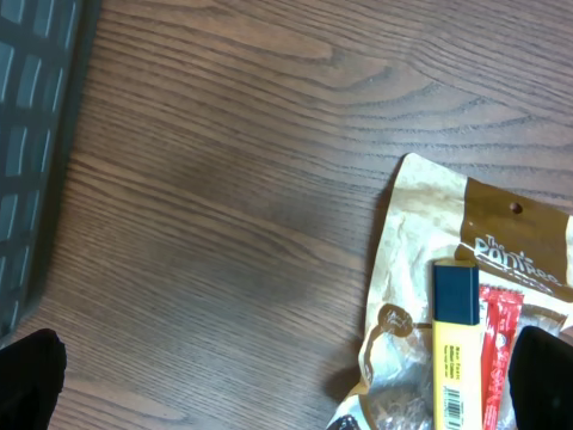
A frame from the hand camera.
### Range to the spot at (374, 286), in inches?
roughly 10.0 inches

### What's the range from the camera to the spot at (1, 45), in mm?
roughly 161 millimeters

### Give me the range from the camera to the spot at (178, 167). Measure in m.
roughly 0.265 meters

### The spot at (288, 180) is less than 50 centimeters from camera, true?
yep

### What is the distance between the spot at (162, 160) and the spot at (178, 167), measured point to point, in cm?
roughly 1.2 centimeters

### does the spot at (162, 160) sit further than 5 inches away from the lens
yep

